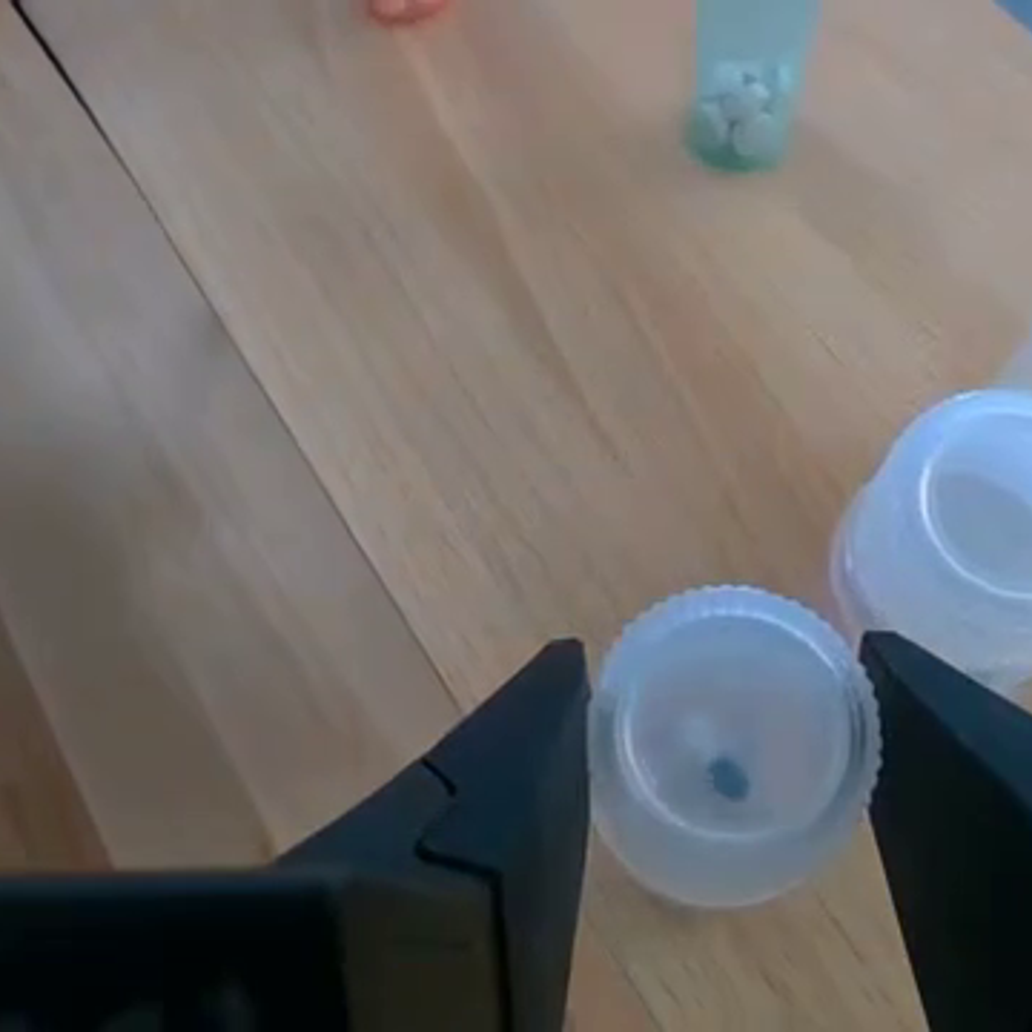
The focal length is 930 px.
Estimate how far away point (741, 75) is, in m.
0.185
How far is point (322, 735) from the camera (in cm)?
29.7
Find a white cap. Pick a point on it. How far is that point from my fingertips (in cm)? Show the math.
Where the fingertips would meet: at (731, 675), depth ≈ 10.9 cm
White cap: at (732, 706), depth ≈ 9.5 cm
Forward = object depth - fingertip depth = 9.5 - 10.9 = -1.4 cm
Right of the fingertips ≈ -0.1 cm
Down from the fingertips ≈ 0.1 cm
Total distance = √(forward² + right² + down²) = √((-1.4)² + (-0.1)² + 0.1²) = 1.4 cm
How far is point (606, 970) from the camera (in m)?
0.143
